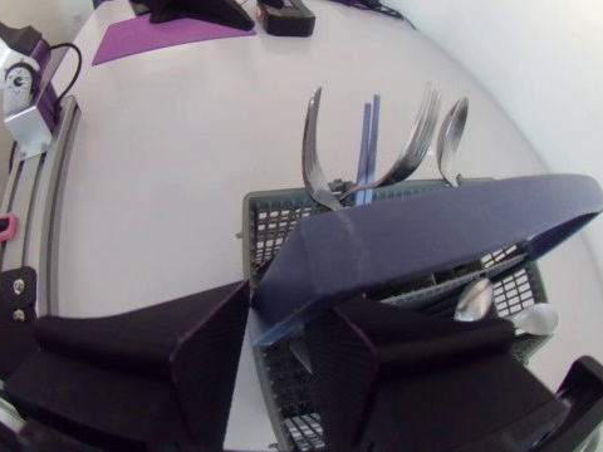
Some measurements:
Is the distance from the camera to point (333,128) smaller than the distance from the camera to point (122,268)?
Options: Yes | No

No

How far from the camera would you say point (121,79) is?
Options: 34 inches | 22 inches | 15 inches | 52 inches

15 inches

How far off is point (344,35) from whoever took this picture?
Options: 124 inches | 39 inches | 69 inches | 22 inches

22 inches

Need depth of point (380,15) from the camera.
Options: 43 inches | 28 inches

28 inches

Going by depth from the camera, is point (50,299) the nearer one relative to point (413,13)?
Options: Yes | No

Yes

